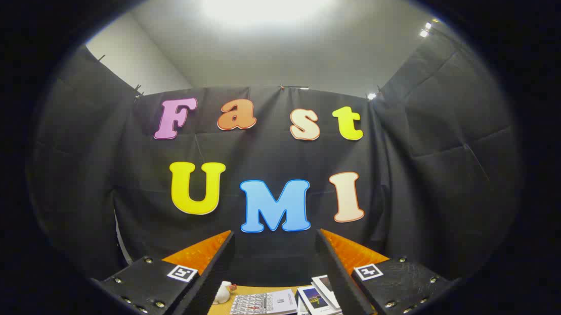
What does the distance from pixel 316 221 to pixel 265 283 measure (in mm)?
472

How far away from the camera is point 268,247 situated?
698 mm

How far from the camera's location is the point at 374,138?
0.95 metres

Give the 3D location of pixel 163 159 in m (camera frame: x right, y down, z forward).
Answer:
(-0.697, 0.004, 0.818)

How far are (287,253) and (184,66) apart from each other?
3.56m

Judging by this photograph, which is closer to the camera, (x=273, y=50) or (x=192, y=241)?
(x=192, y=241)

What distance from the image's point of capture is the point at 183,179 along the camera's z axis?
793mm

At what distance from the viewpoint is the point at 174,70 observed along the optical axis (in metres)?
2.18

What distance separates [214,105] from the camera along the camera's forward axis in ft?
3.32

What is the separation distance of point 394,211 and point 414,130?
478 millimetres

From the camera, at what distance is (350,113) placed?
1.06 m

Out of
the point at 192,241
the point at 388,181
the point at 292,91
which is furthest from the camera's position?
the point at 292,91

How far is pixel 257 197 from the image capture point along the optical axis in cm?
79.5

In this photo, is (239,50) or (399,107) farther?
(239,50)

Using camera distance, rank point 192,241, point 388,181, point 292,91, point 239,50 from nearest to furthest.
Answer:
point 192,241, point 388,181, point 292,91, point 239,50

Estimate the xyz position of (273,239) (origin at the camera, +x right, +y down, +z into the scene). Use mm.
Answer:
(-30, 457, 716)

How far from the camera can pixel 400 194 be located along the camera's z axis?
2.165 ft

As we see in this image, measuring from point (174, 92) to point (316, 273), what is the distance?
66.63 inches

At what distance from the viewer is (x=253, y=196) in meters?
0.80

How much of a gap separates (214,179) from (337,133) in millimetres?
786

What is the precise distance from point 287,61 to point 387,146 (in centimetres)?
234.2

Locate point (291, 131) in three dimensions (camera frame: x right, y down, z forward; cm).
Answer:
(6.3, -17.7, 96.7)

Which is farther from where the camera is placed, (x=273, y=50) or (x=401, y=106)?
(x=273, y=50)
